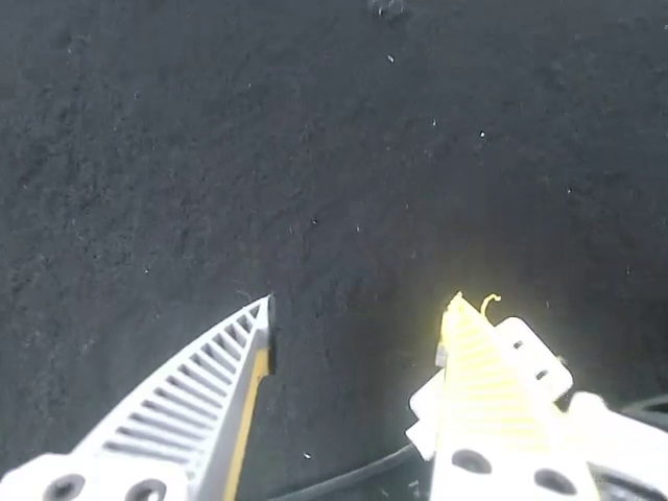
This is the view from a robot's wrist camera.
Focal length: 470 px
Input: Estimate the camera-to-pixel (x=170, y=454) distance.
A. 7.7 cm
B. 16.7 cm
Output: A
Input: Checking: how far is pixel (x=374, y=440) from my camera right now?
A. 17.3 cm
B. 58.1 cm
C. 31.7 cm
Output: A
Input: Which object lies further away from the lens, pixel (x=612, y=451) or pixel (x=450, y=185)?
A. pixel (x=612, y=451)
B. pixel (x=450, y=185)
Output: B
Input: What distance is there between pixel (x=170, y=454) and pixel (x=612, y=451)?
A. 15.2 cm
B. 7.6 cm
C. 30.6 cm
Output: B
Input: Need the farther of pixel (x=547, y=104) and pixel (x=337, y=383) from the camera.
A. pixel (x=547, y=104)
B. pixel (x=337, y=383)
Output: A
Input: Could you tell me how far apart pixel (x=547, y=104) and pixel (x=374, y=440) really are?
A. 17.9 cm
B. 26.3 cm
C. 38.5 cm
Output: A
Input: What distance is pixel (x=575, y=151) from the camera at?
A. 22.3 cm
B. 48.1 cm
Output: A
